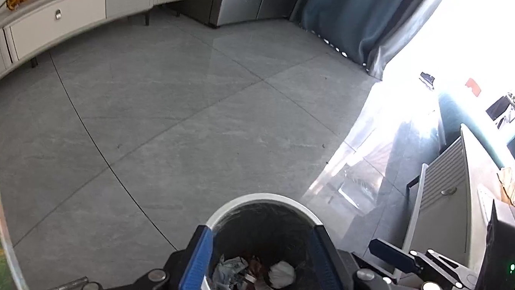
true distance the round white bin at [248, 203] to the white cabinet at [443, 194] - 650 millimeters
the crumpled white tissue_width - 63 millimeters
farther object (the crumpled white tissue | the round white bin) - the crumpled white tissue
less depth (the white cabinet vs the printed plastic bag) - the printed plastic bag
